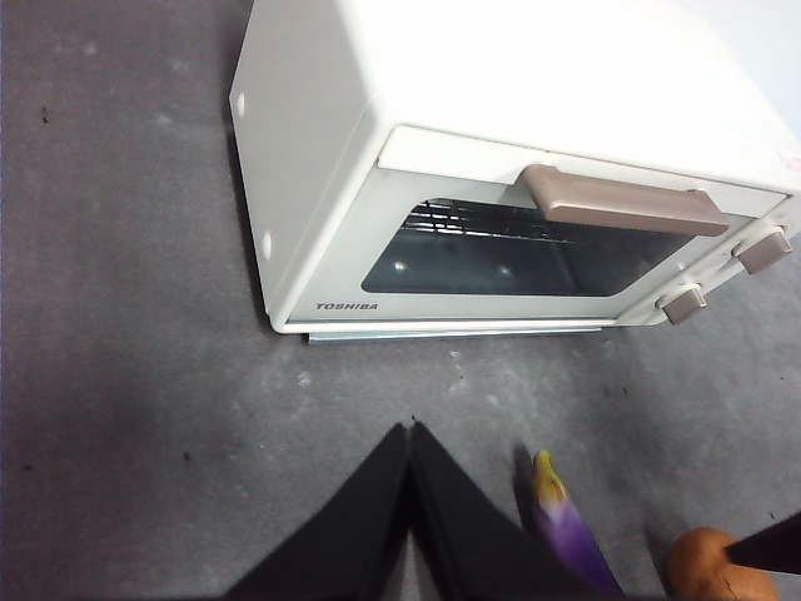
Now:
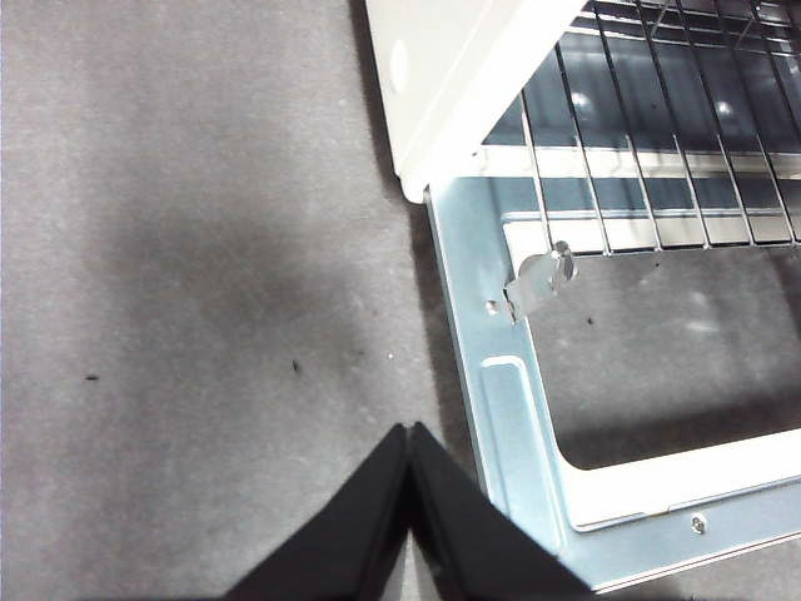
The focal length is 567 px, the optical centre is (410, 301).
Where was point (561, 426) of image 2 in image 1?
hidden
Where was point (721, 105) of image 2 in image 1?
[503, 269]
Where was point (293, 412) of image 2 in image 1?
[183, 490]
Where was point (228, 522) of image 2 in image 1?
[129, 575]
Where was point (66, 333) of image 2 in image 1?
[9, 434]
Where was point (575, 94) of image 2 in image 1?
[396, 261]
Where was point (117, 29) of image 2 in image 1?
[60, 218]
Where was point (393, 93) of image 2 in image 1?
[264, 262]
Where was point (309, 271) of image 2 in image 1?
[200, 385]
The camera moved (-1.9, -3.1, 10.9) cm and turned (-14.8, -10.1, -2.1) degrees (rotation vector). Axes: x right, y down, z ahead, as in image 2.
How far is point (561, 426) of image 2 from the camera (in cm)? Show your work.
In image 1: hidden, so can't triangulate
Depth by eye ≈ 26.6 cm
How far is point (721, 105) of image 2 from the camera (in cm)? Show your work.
In image 1: (503, 269)
Lens distortion: small
Corrected for the turn = (503, 269) rotated by (14.8, 10.1, 2.1) degrees = (622, 117)
Disparity in x = 622 - 721 = -99 px
Pixels from centre = 622 - 410 = 212 px
Depth = (focal length · move right - pixels from centre · move ahead) / disparity = (567 · (-1.9) - 212 · 10.9) / (-99) = (-1077.3 - 2310.8) / (-99) = -3388.1 / (-99) = 34.2 cm
